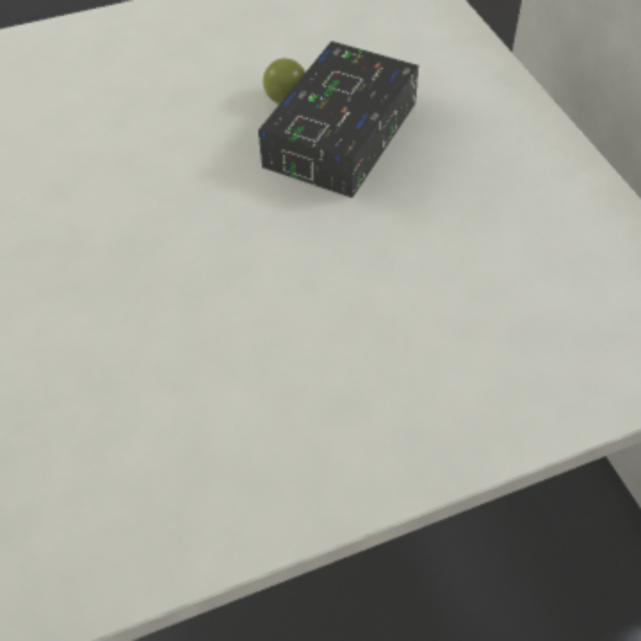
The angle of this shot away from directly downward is 37°.
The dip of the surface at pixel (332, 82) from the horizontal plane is 0°.
